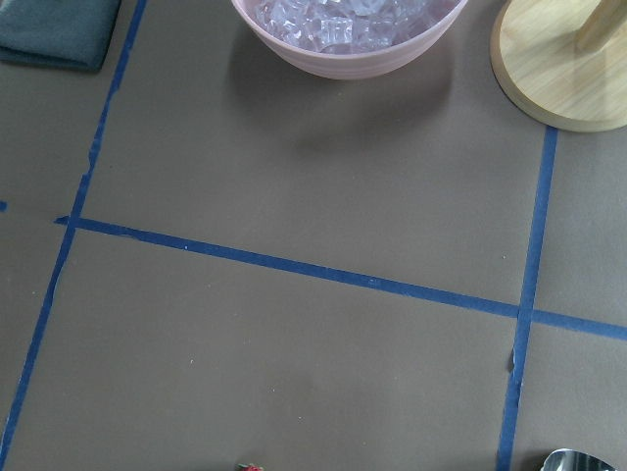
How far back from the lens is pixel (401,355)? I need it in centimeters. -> 36.2 centimeters.
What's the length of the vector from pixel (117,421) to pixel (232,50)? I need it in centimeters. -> 34.5 centimeters.
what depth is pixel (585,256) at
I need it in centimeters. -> 35.9 centimeters.
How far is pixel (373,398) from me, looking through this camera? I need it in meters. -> 0.359 meters.
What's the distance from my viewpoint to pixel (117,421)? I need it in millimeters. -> 379 millimeters.
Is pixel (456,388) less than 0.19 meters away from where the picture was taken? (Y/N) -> N.
